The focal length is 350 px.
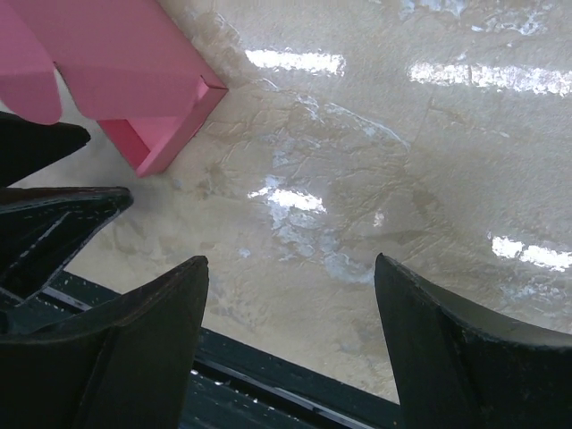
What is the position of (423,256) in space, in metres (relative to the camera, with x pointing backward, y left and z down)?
(-0.193, -0.071, 0.020)

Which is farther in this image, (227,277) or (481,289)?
(227,277)

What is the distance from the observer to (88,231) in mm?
204

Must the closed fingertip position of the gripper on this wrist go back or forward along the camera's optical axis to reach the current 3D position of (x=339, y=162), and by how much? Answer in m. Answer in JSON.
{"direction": "forward", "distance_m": 0.051}

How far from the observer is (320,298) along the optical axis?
0.225m

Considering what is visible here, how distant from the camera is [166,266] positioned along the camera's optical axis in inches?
10.79

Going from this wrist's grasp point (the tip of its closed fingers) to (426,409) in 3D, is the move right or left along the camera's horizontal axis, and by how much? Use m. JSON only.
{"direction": "right", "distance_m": 0.036}

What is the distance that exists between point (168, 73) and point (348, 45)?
0.095m

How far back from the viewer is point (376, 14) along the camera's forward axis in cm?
17.6

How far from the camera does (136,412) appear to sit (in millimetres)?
81

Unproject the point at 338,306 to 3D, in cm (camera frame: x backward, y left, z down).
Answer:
(-22.1, -2.8, 5.4)

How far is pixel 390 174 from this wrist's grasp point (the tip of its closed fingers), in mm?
80

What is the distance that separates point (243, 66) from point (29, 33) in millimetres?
109

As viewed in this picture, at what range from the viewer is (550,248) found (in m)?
0.167

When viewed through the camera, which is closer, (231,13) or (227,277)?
(231,13)

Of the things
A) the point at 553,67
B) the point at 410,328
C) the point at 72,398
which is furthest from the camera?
the point at 553,67

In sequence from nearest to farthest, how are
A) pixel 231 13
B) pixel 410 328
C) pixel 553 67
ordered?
pixel 410 328 < pixel 553 67 < pixel 231 13

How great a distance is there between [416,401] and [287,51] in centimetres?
18.2

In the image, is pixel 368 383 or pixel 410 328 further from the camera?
pixel 368 383

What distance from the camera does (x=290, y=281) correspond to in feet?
0.759

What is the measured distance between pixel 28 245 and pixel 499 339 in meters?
0.212

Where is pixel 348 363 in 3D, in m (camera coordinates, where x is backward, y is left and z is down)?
(-0.227, -0.036, 0.093)

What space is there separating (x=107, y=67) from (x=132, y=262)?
17.9cm

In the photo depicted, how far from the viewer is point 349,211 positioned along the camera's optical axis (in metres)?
0.204

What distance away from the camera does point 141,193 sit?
0.268 m

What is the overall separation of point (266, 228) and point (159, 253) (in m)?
0.100

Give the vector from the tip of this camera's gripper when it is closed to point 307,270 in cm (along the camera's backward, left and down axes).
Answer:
(-7.5, -1.1, 1.4)
